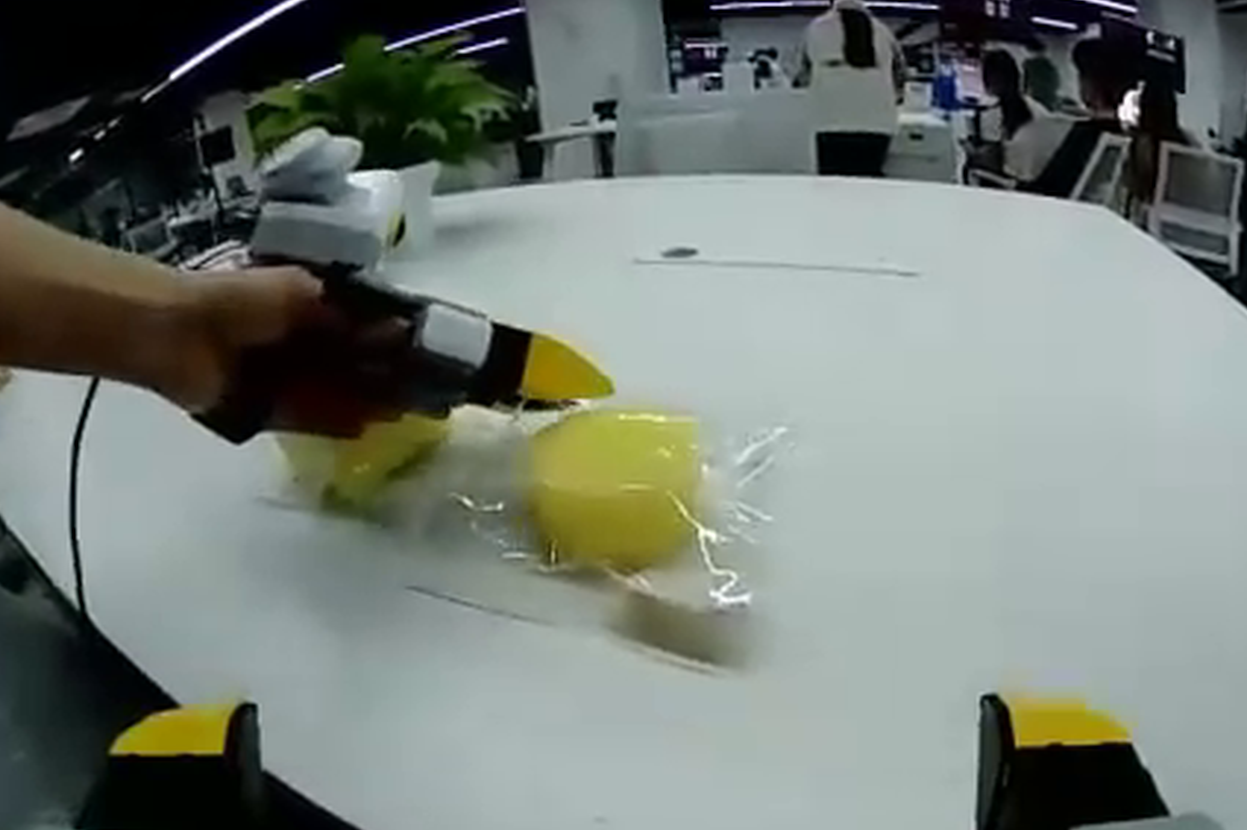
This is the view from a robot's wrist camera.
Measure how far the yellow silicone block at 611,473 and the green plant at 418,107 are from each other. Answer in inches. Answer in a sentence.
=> distance from the yellow silicone block at 611,473 to the green plant at 418,107 is roughly 27.8 in
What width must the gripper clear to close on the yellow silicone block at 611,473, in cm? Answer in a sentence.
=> The true width of the yellow silicone block at 611,473 is 6.7 cm.
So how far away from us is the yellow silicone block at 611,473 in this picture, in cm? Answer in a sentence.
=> The yellow silicone block at 611,473 sits 24.7 cm from the camera.
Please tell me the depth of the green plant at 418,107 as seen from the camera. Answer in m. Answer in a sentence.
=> The green plant at 418,107 lies at roughly 0.714 m from the camera.
